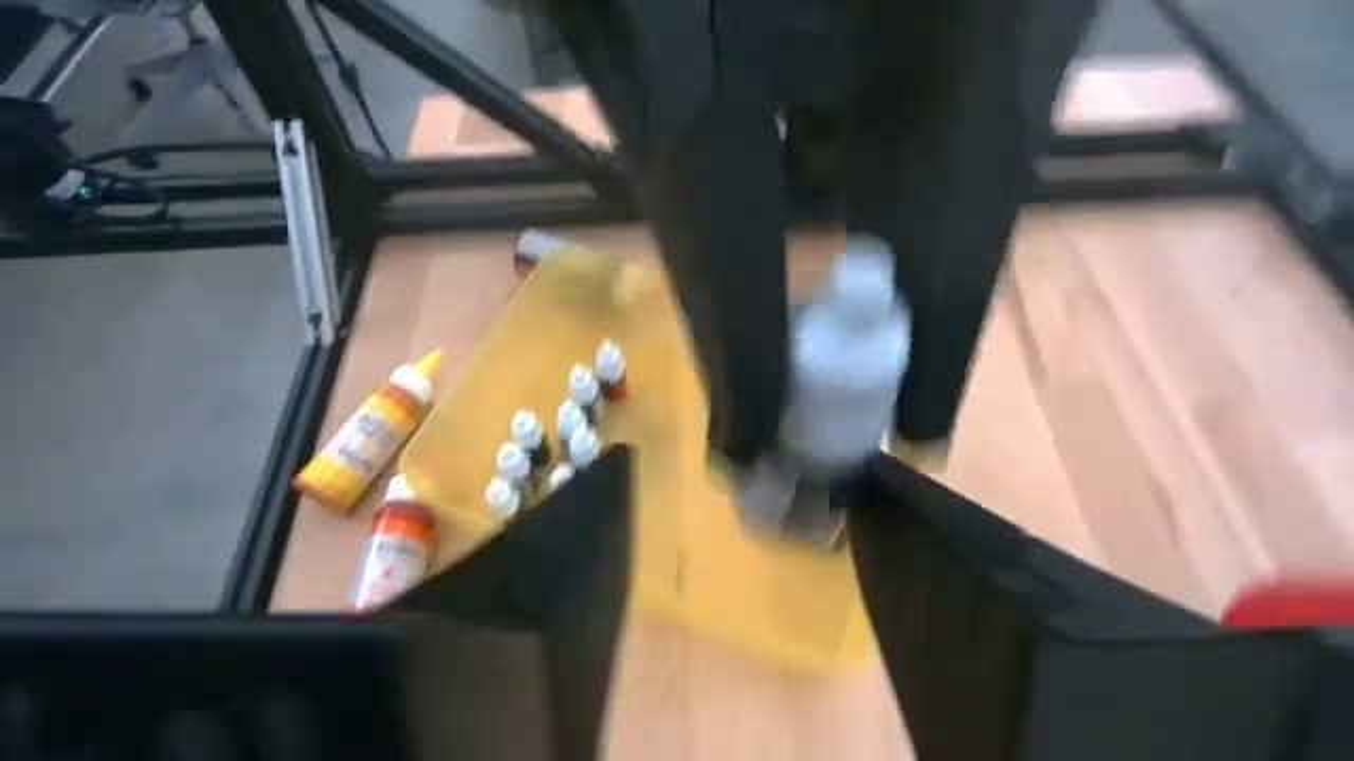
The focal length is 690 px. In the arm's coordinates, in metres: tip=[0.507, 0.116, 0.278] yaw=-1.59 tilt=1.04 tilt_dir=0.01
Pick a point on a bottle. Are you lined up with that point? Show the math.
Bottle: at (843, 381)
Going straight down, the gripper lands at: (741, 492)
Offset right in the picture ≈ 0.012 m
Offset up in the picture ≈ -0.001 m
Picture right, in the arm's axes = (cos(yaw), sin(yaw)) = (cos(-1.59), sin(-1.59)) = (-0.019, -1.000)
Picture up, in the arm's axes = (-sin(yaw), cos(yaw)) = (1.000, -0.019)
Move = offset right × picture right + offset up × picture up = 0.012 × (-0.019, -1.000) + (-0.001) × (1.000, -0.019) = (-0.001, -0.012) m
Goal = tip + move = (0.507, 0.116) + (-0.001, -0.012) = (0.506, 0.104) m
Length of the move = √((-0.001)² + (-0.012)²) = 0.012 m
Lined up (within 0.02 m)? 0.012 < 0.02, so yes
